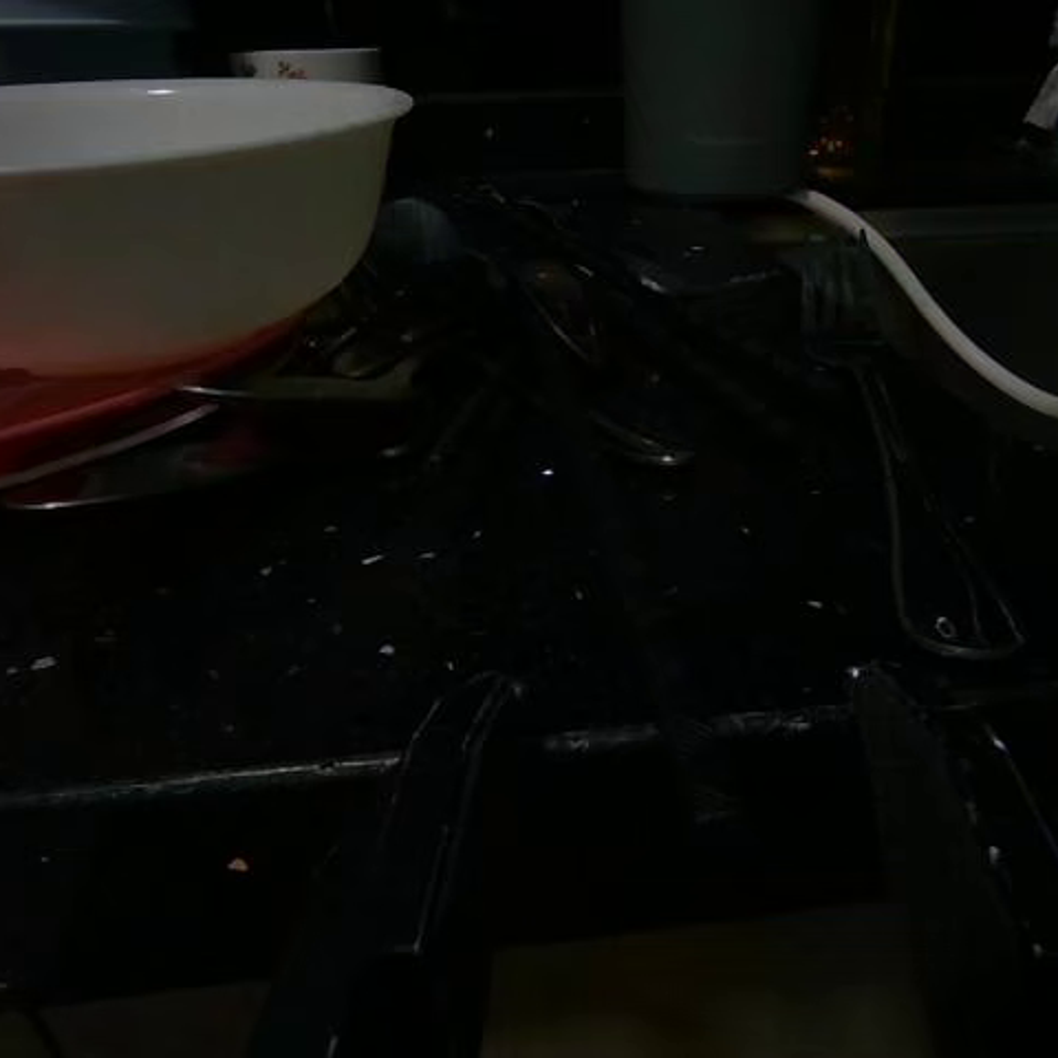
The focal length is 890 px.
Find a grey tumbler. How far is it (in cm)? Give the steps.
Location: (719, 71)
Edges: (627, 98), (807, 98)
Size in the image = 807 − 627 = 180 px
Physical size ≈ 10.6 cm
Distance = focal length × physical size / size in the image = 890 × 10.6 / 180 = 52.4 cm
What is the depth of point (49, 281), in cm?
17.4
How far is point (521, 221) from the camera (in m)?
0.366
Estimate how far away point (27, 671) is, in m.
0.155
